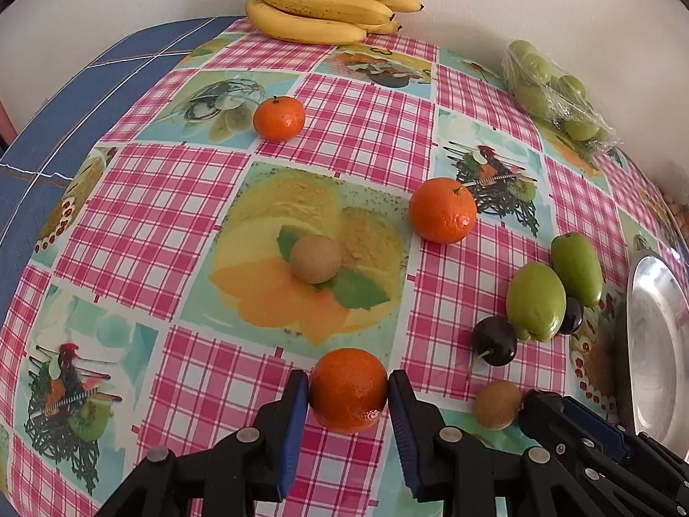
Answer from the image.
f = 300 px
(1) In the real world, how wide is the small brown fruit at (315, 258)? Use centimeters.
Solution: 2.5 cm.
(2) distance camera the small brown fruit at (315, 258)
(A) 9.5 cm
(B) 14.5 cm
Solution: B
